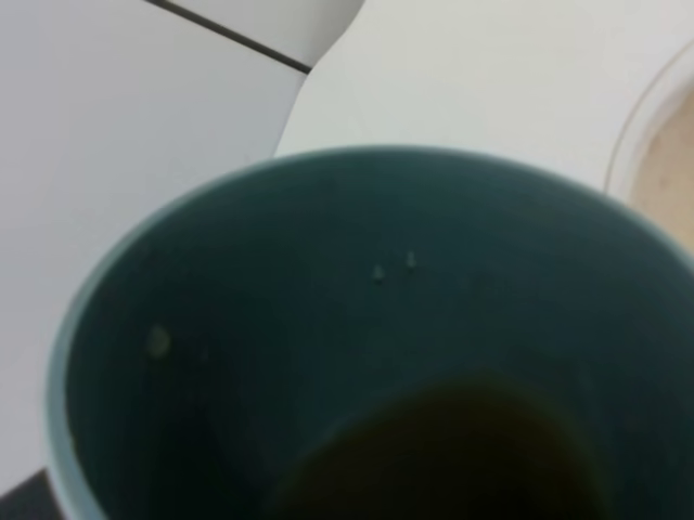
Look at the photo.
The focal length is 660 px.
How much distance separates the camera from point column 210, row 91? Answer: 13.3 in
